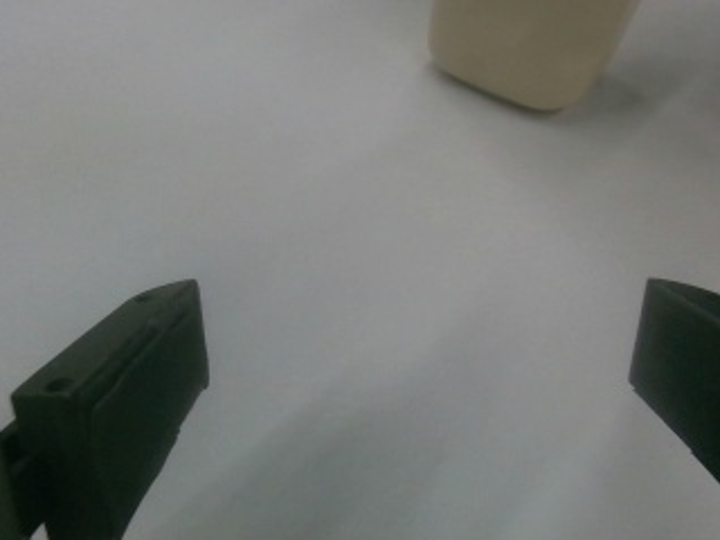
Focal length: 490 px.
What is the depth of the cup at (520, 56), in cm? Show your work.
Physical size ≈ 7.8 cm
Opposite edges: (433, 56), (610, 56)
Size in pixels = 610 − 433 = 177 px
Depth = focal length × physical size ÷ size in pixels = 490 × 7.8 ÷ 177 = 21.6 cm
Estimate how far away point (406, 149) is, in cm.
21.1
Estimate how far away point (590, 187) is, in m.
0.204
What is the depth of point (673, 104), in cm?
24.6
